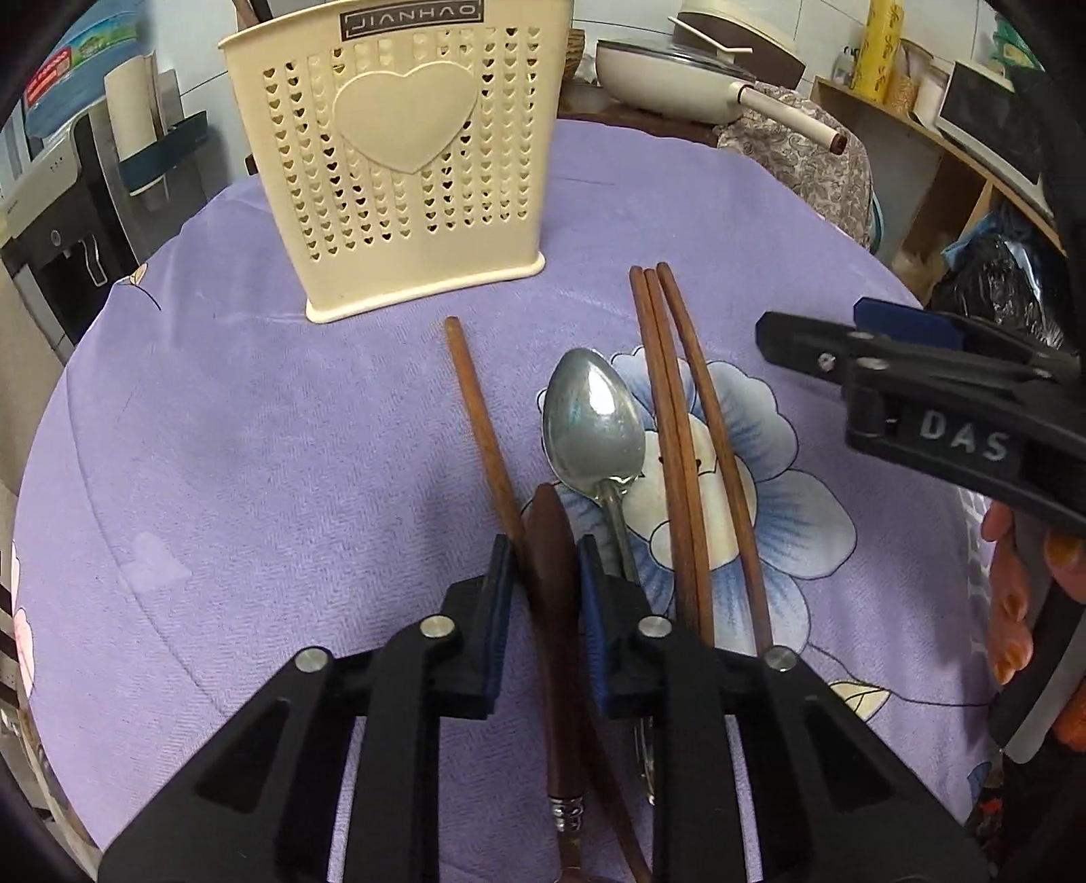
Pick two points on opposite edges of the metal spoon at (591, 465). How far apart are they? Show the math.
Actual size ≈ 3.2 cm
Edge pixels: (551, 465), (643, 465)
Apparent size = 643 - 551 = 92 px
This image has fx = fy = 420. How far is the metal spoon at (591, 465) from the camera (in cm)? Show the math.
Distance = focal length * actual size / apparent size = 420 * 3.2 / 92 = 14.6 cm
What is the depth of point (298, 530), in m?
0.128
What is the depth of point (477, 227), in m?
0.181
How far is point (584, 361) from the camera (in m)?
0.148
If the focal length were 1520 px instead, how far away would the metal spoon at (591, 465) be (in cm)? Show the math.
Distance = focal length * actual size / apparent size = 1520 * 3.2 / 92 = 52.9 cm
